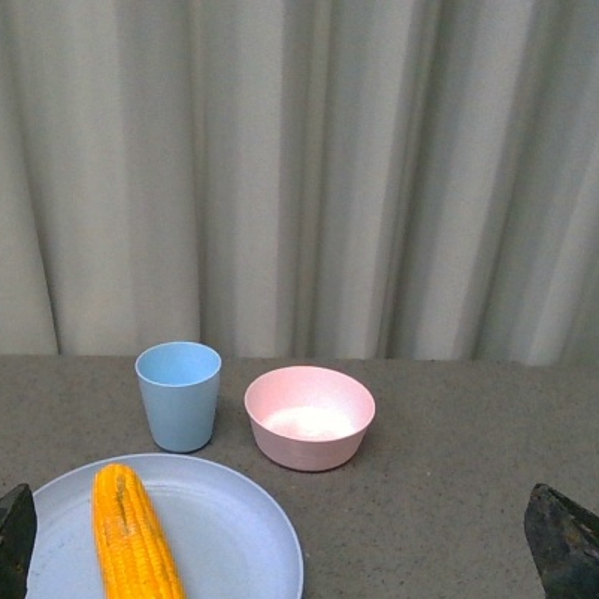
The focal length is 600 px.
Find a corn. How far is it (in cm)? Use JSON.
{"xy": [138, 568], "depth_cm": 37.7}
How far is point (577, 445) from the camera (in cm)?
56.7
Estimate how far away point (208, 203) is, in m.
0.65
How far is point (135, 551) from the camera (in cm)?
38.8
